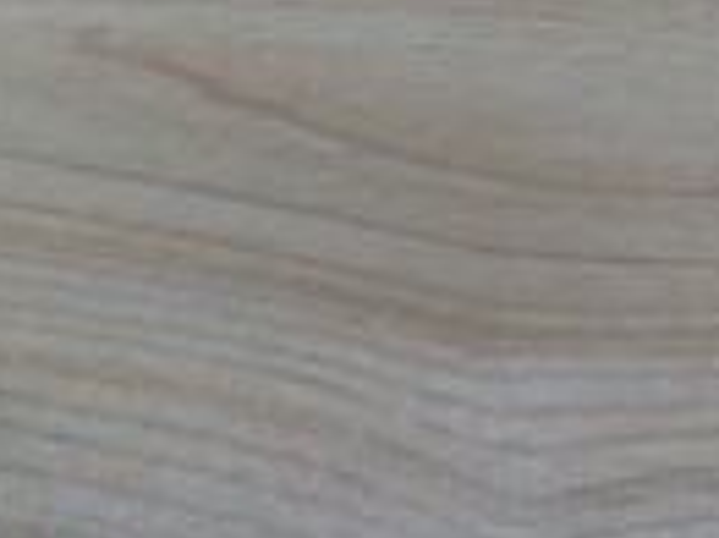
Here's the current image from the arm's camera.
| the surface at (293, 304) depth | 115 mm |
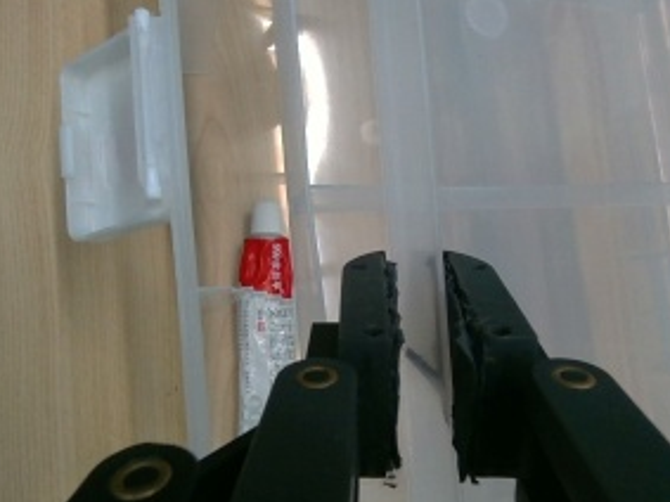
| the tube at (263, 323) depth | 242 mm |
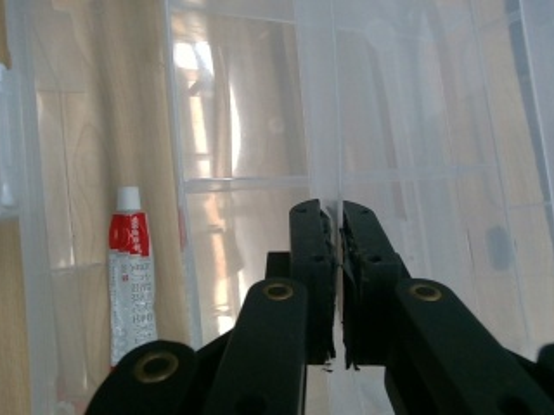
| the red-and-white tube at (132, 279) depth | 247 mm |
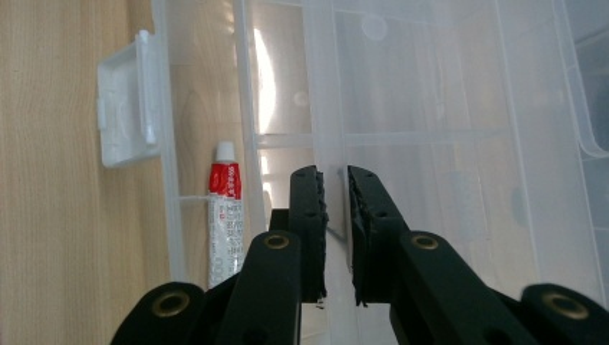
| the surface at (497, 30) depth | 225 mm |
